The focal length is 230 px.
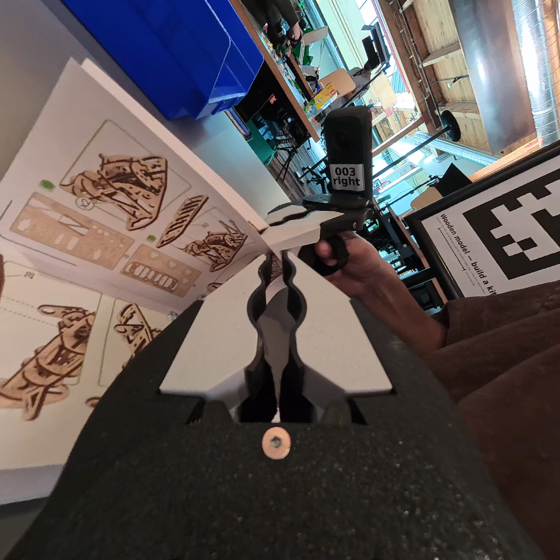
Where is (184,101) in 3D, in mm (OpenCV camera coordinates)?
(-99, -184, 242)

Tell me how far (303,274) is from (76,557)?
0.100m

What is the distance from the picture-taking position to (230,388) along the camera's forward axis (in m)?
0.066

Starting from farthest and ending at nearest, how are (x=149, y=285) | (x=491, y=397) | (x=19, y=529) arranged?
(x=491, y=397)
(x=149, y=285)
(x=19, y=529)

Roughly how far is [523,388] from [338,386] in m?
0.280

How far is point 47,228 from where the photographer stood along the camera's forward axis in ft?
0.340

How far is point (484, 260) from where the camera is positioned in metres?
0.417

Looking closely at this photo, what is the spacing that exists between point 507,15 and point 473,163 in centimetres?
218.7

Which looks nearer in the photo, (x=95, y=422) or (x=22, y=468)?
(x=95, y=422)

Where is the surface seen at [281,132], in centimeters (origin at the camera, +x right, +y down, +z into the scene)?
(1.5, -169.1, 268.9)

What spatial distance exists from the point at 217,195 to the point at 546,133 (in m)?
4.402

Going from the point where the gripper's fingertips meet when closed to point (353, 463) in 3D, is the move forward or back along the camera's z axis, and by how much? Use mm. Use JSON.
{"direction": "back", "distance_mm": 106}

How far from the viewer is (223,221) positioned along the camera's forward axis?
0.408ft

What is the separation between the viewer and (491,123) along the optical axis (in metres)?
3.219

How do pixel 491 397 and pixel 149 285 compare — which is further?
pixel 491 397

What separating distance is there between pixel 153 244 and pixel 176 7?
22.5 cm

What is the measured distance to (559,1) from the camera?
7.164 feet

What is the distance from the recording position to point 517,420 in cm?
21.1

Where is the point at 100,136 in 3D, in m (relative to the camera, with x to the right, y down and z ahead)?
(-0.071, -0.057, 0.093)

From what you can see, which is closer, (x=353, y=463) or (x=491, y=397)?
(x=353, y=463)

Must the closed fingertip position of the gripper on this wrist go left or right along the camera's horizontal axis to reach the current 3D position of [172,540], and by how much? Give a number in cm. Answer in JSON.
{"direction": "left", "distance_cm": 1.7}

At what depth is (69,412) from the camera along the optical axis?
0.323 ft

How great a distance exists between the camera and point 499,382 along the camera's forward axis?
0.242 m

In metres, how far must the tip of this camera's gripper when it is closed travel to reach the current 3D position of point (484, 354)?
0.282

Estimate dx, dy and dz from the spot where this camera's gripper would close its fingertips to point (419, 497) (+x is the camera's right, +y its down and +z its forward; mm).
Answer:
(25, 54, -110)

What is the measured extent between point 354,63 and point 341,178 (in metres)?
6.489

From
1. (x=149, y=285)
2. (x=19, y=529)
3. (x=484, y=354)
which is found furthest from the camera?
(x=484, y=354)
